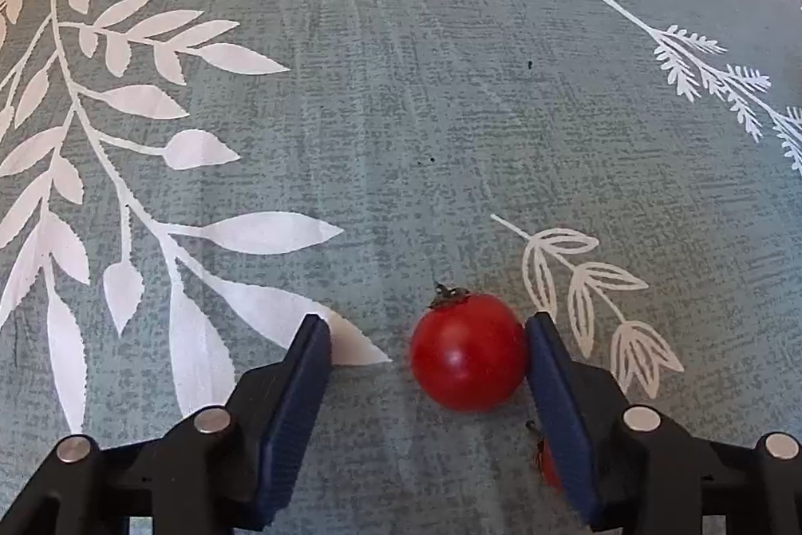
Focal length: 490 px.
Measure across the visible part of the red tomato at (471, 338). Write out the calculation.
True size ≈ 2.9 cm
Opposite edges: (457, 410), (481, 293)
Size in the image = √((481 − 457)² + (410 − 293)²) = 119 px
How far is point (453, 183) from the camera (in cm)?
16.2
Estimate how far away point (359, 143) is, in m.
0.167
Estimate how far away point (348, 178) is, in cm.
15.8
